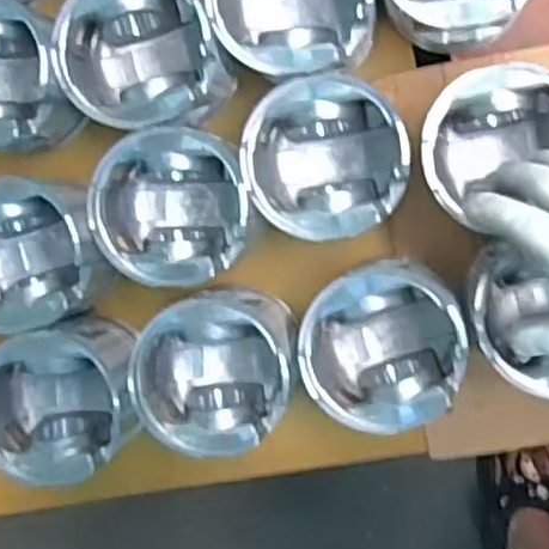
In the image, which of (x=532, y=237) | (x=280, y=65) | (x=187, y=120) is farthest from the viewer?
(x=187, y=120)

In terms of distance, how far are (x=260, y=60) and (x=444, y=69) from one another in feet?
0.509

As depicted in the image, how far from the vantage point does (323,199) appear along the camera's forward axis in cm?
54.5

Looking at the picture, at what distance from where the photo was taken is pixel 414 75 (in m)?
0.599

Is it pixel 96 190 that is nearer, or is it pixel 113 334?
pixel 96 190

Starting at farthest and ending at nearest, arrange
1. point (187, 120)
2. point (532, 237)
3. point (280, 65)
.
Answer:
point (187, 120)
point (280, 65)
point (532, 237)

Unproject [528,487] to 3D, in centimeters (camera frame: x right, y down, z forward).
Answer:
(31.3, 26.2, 98.8)

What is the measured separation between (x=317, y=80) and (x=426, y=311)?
18.1cm

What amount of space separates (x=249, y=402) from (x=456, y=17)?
0.308 meters

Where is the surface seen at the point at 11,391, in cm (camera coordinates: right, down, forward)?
(-20.0, 8.9, 62.8)

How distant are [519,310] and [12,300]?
1.204 feet

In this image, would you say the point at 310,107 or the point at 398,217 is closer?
the point at 310,107

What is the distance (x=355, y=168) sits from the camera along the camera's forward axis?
0.579m

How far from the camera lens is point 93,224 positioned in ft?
1.839

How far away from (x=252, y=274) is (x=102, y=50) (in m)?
0.205

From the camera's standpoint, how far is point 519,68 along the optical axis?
0.496 metres

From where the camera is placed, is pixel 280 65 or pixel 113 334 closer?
pixel 280 65

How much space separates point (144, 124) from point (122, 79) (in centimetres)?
6.9

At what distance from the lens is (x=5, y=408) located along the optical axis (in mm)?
626

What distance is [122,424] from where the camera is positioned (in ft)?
1.865

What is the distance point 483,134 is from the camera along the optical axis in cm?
54.4

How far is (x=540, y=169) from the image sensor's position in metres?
0.442

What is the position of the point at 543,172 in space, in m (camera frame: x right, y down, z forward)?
(0.151, -0.057, 0.438)
